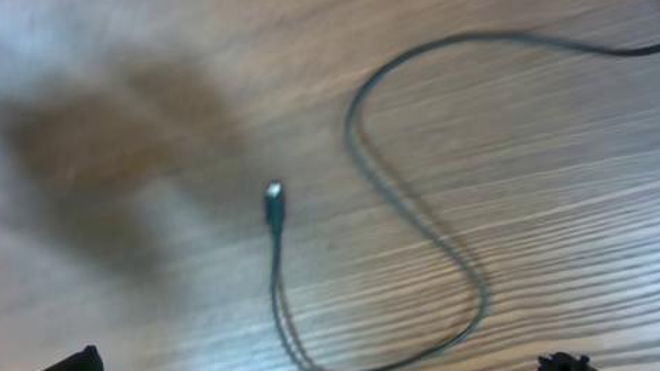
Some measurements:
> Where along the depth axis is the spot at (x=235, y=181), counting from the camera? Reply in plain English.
The camera depth at the spot at (x=235, y=181) is 33.8 cm.
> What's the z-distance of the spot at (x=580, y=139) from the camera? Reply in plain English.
The photo places the spot at (x=580, y=139) at a depth of 30.5 cm.
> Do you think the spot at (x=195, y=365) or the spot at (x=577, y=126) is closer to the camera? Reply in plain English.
Of the spot at (x=195, y=365) and the spot at (x=577, y=126), the camera is closer to the spot at (x=577, y=126).
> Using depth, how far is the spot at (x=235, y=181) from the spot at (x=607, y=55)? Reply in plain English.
Measured point to point, the spot at (x=235, y=181) and the spot at (x=607, y=55) are 25.7 cm apart.
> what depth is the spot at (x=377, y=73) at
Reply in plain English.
Along the camera's viewing axis, the spot at (x=377, y=73) is 30.7 cm out.
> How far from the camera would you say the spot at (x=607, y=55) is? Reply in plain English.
From where the picture was taken, the spot at (x=607, y=55) is about 29.0 cm away.
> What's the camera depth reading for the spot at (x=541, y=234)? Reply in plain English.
Along the camera's viewing axis, the spot at (x=541, y=234) is 32.4 cm out.
